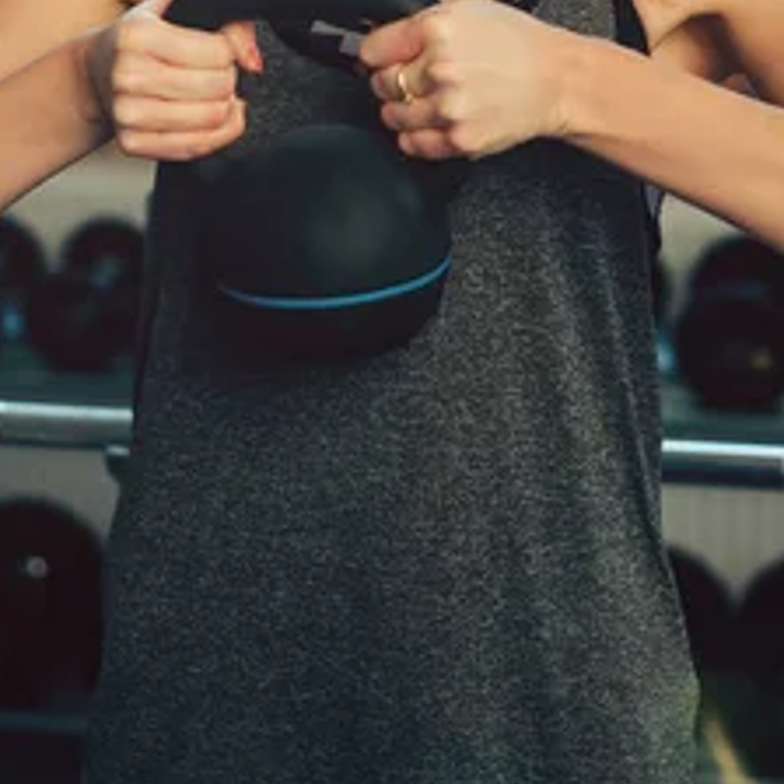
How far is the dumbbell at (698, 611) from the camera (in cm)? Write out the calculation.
Edges: (675, 547), (705, 676)
True size ~ 13.0 cm
Size in pixels = sqrt((705 - 675)**2 + (676 - 547)**2) = 132 px
Focal length ~ 2580 px
Distance from the camera = focal length * true size / size in pixels = 2580 * 13.0 / 132 = 254.1 cm
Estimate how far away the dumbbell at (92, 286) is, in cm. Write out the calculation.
Edges: (93, 219), (93, 373)
True size ~ 15.9 cm
Size in pixels = 373 - 219 = 154 px
Distance from the camera = focal length * true size / size in pixels = 2580 * 15.9 / 154 = 266.4 cm
